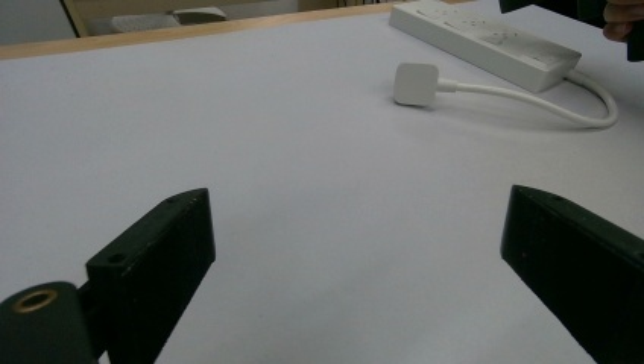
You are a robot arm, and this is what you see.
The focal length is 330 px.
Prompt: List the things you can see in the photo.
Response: There is a white power strip with a cable and plug, a white tabletop, two dark gripper jaws, part of a hand holding something dark, and a pale object in the background.

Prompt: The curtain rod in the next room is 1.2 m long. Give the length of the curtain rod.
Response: 1.2 m

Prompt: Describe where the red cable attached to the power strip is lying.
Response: The cable is white, not red; it's on the table.

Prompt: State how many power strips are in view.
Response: There is one power strip in view.

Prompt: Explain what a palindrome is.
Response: A palindrome is a word or phrase that reads the same forwards and backwards.

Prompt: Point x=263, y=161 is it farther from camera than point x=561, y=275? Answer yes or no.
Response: Yes

